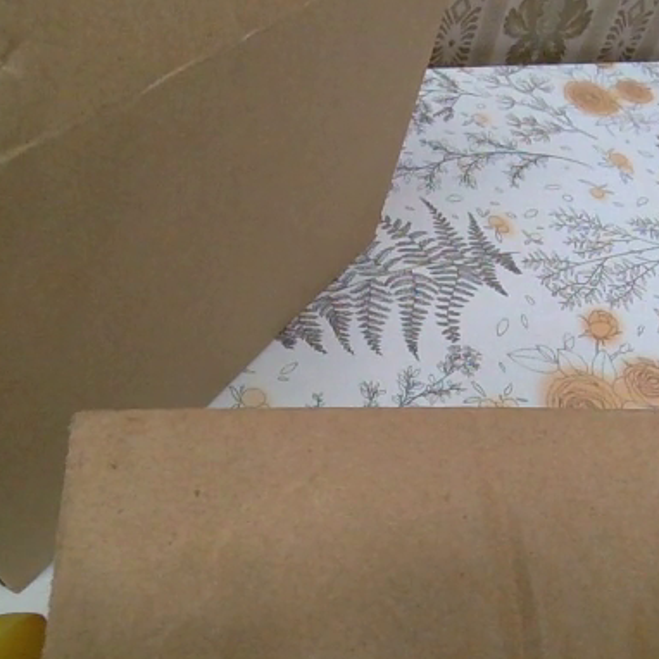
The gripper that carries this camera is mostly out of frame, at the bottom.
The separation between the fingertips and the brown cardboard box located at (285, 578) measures 1.8 centimetres.
